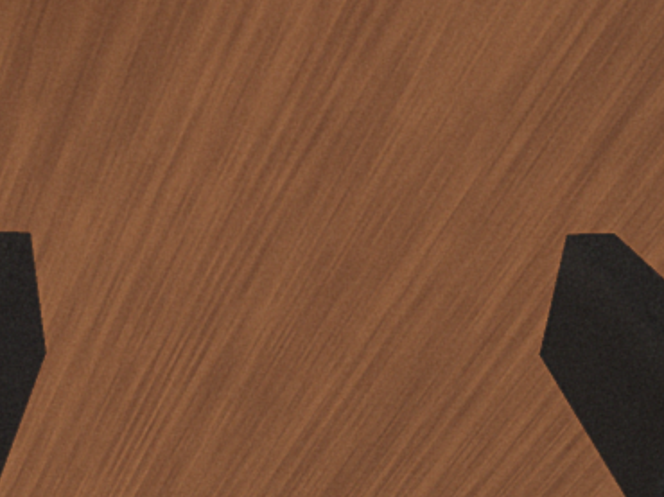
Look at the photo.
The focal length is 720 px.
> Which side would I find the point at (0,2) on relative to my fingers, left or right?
left
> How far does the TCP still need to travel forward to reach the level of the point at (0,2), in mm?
roughly 106mm
